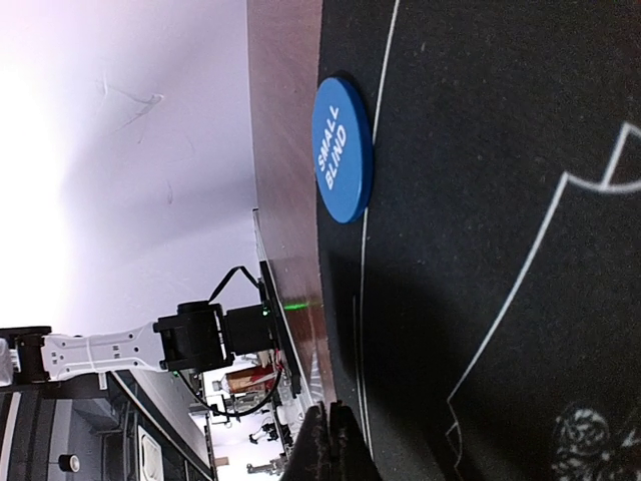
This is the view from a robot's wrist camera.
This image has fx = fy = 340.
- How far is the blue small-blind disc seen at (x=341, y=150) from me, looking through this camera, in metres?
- 0.103 metres
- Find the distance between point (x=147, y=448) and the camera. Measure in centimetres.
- 382.3 centimetres
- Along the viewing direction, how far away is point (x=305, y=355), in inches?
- 11.3 inches
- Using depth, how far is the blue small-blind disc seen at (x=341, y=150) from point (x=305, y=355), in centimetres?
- 22.7 centimetres
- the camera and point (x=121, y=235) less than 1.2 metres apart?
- Yes
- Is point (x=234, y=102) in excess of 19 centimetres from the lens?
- Yes
